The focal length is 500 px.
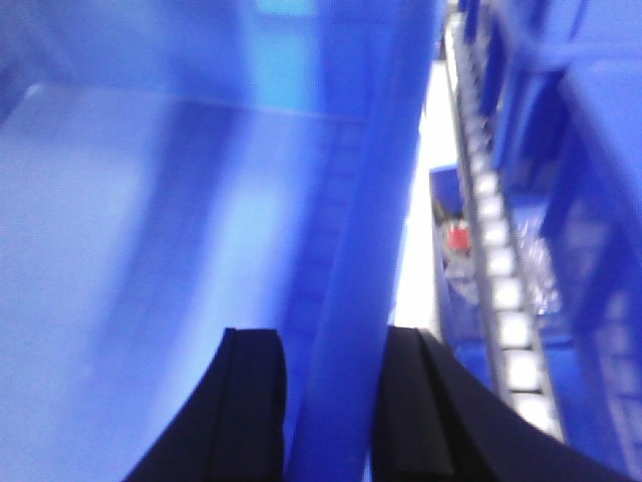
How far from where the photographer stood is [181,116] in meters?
0.355

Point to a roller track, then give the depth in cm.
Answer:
(503, 292), 42.1 cm

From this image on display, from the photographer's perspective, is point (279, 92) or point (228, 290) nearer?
point (228, 290)

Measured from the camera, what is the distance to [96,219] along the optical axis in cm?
32.3

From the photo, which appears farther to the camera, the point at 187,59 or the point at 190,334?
the point at 187,59

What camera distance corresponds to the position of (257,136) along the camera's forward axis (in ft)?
1.124

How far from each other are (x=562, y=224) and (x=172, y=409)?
0.320m

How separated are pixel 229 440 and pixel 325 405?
0.098 ft

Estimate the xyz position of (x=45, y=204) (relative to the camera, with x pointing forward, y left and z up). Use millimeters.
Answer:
(333, 182, 14)

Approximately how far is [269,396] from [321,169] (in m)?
0.259

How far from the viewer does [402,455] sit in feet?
0.250

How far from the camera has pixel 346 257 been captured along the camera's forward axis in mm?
140

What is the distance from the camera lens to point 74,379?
0.899 feet

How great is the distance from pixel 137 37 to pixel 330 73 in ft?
0.424

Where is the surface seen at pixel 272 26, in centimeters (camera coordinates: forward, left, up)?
(30.3, 2.9, 12.0)

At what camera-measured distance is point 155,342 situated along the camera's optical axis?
0.922ft

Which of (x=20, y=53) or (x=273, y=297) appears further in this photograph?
(x=20, y=53)

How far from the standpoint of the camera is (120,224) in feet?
1.052
